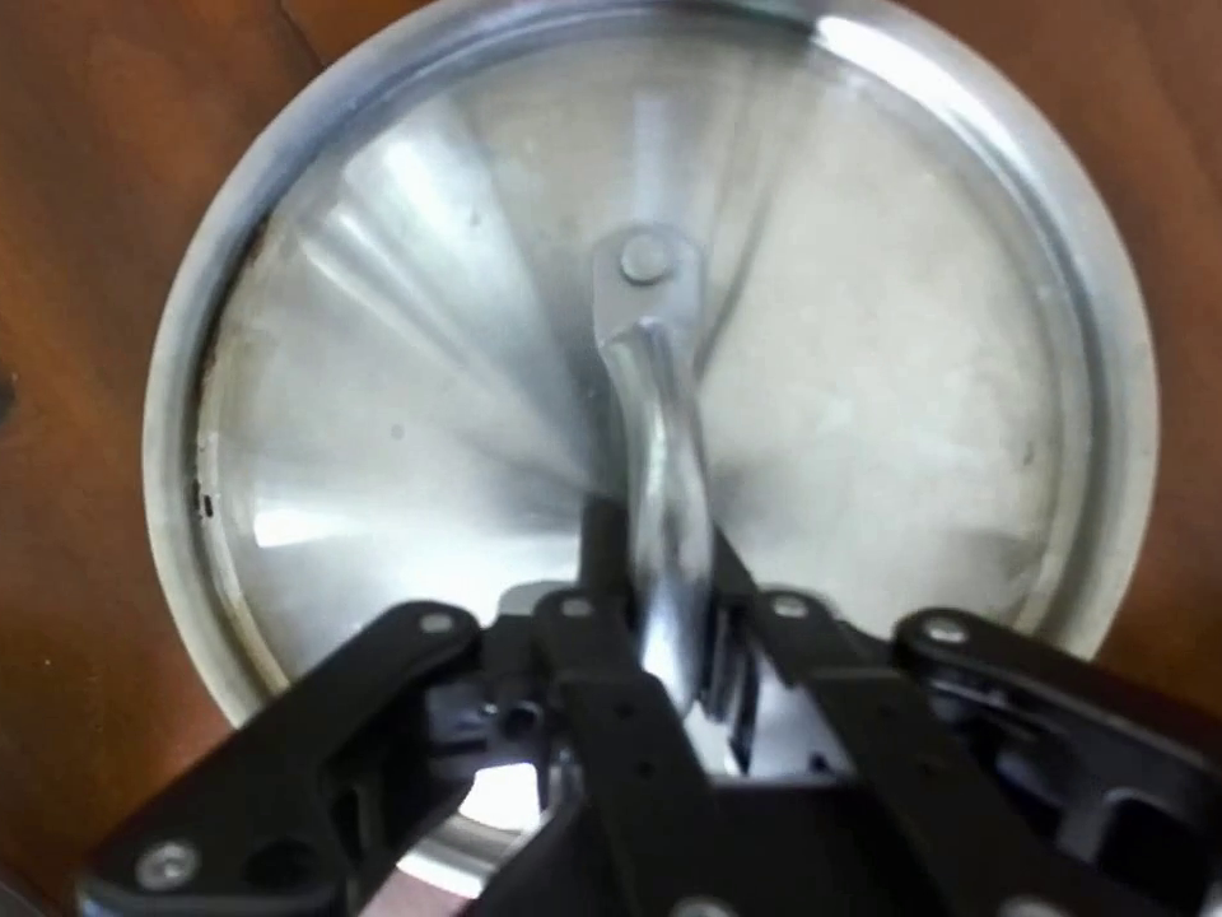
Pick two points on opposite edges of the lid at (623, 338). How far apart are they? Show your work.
Real size ≈ 17.2 cm
Edge pixels: (151, 375), (1140, 299)
Size in pixels = sqrt((1140 - 151)^2 + (375 - 299)^2) = 992 px
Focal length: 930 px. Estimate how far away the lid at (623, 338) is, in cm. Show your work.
Depth = focal length * real size / size in pixels = 930 * 17.2 / 992 = 16.1 cm
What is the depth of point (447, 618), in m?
0.122
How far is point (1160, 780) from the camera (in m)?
0.097
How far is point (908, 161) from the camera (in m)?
0.157
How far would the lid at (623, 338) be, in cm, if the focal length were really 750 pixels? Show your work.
Depth = focal length * real size / size in pixels = 750 * 17.2 / 992 = 13.0 cm
